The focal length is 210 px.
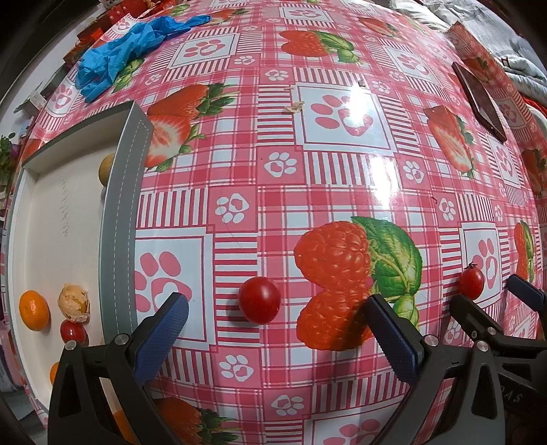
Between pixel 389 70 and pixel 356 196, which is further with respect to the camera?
pixel 389 70

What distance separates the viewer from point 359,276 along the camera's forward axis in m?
0.11

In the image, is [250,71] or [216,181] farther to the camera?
[250,71]

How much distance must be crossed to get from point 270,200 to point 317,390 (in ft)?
0.40

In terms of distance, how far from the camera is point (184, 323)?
0.10m

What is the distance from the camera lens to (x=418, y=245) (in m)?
0.12

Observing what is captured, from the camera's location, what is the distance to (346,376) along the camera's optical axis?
10.2 centimetres

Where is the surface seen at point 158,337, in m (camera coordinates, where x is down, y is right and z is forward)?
(0.045, -0.050, 0.073)

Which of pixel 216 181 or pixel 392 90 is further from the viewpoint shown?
pixel 392 90

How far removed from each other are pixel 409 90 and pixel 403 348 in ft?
0.75

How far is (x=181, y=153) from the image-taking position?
0.426 ft

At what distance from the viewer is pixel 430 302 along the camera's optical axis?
0.11 meters

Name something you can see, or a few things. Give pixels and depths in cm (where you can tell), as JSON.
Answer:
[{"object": "grey-rimmed white tray", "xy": [119, 212], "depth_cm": 10.0}, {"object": "mandarin", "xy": [33, 309]}, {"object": "yellow fruit", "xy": [106, 169], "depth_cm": 10.0}, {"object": "cherry tomato", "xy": [72, 330]}, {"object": "crumpled blue glove", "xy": [133, 45]}, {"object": "peeled fruit", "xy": [73, 302]}]

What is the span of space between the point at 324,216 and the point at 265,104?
96 millimetres

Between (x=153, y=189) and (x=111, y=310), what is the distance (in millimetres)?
83

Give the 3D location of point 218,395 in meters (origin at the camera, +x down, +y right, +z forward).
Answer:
(0.100, -0.036, 0.100)

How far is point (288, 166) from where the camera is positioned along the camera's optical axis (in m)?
0.13

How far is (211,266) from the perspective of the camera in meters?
0.12
